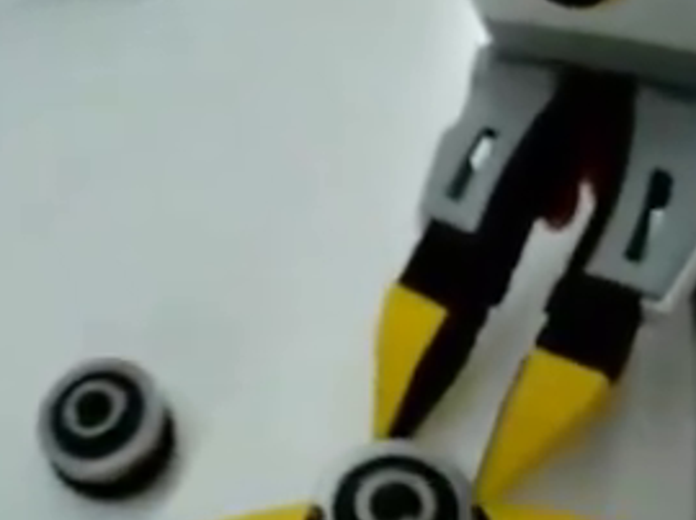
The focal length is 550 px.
**Question:** So is pixel (186, 168) further from the camera than 20 cm, would you say? (yes/no)
**Answer:** yes

**Question:** please estimate depth for pixel (632, 19)
**Answer:** 11.0 cm or so.

**Question:** Distance of pixel (315, 24) relative to pixel (186, 168)?
**Answer:** It comes to 22.1 cm.

**Question:** distance pixel (233, 462) and pixel (617, 433)
**Answer:** Roughly 12.3 cm.

**Question:** Report the depth value at pixel (315, 24).
**Answer:** 42.5 cm, roughly.

**Question:** Estimate the real-world distance between pixel (625, 68) and pixel (632, 19).
**Answer:** About 2.4 cm.

**Question:** Under 30 cm from the camera, pixel (233, 462)? (yes/no)
**Answer:** yes

